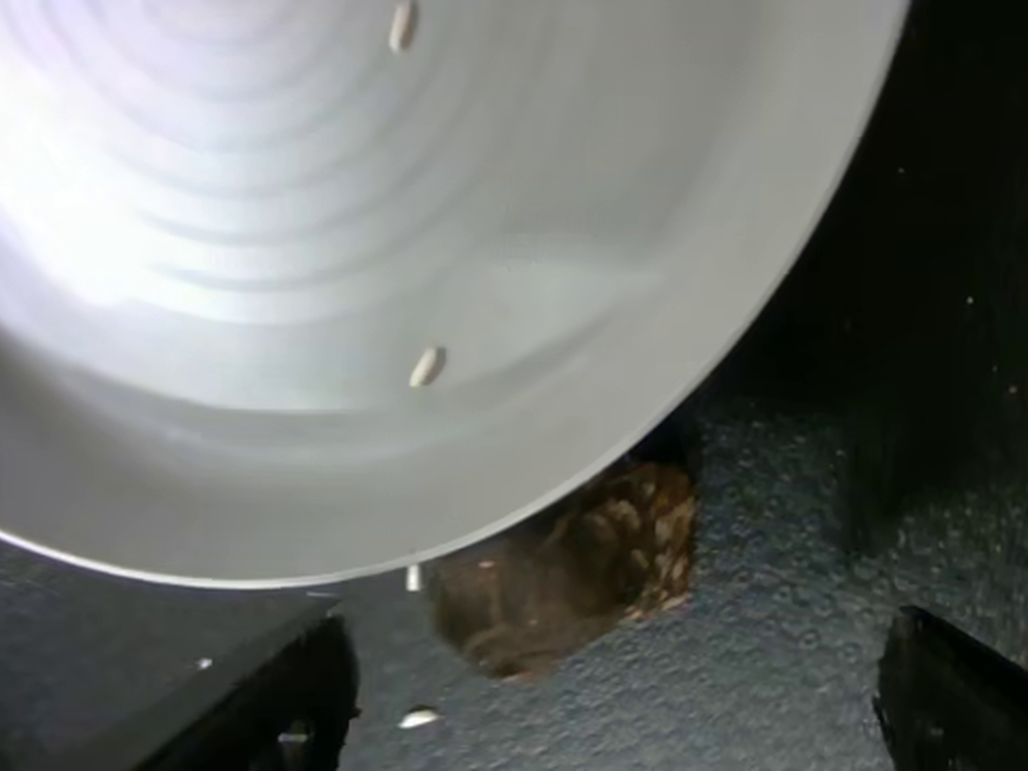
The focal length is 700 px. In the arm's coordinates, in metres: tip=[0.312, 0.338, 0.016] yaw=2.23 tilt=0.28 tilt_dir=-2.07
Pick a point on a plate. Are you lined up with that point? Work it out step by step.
Plate: at (367, 255)
Where the gripper would land: (615, 638)
Error right in the picture ≈ -0.042 m
Error up in the picture ≈ 0.052 m
Picture right, in the arm's axes = (cos(yaw), sin(yaw)) = (cos(2.23), sin(2.23)) = (-0.612, 0.790)
Picture up, in the arm's axes = (-sin(yaw), cos(yaw)) = (-0.790, -0.612)
Move = error right * picture right + error up * picture up = -0.042 * (-0.612, 0.790) + 0.052 * (-0.790, -0.612) = (-0.015, -0.065) m
Goal = tip + move = (0.312, 0.338) + (-0.015, -0.065) = (0.297, 0.273) m
Length of the move = sqrt((-0.015)^2 + (-0.065)^2) = 0.067 m
Lined up (within 0.02 m)? 0.067 >= 0.02, so no
